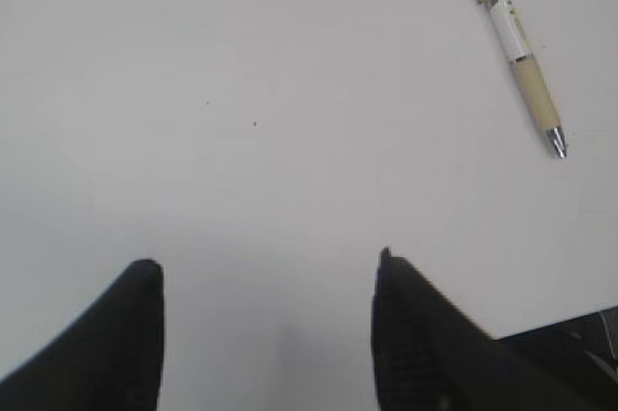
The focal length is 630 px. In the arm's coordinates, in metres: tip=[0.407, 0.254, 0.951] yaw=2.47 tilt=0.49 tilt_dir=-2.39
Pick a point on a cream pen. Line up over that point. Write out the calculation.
Cream pen: pixel (503, 19)
Spot straight below the gripper: (232, 247)
Error right in the picture ≈ 0.137 m
Error up in the picture ≈ 0.117 m
Picture right, in the arm's axes = (cos(yaw), sin(yaw)) = (cos(2.47), sin(2.47)) = (-0.783, 0.622)
Picture up, in the arm's axes = (-sin(yaw), cos(yaw)) = (-0.622, -0.783)
Move = error right * picture right + error up * picture up = 0.137 * (-0.783, 0.622) + 0.117 * (-0.622, -0.783) = (-0.180, -0.006) m
Goal = tip + move = (0.407, 0.254) + (-0.180, -0.006) = (0.227, 0.248) m
Distance to move = sqrt((-0.180)^2 + (-0.006)^2) = 0.180 m
Already lined up (within 0.02 m)? 0.180 >= 0.02, so no
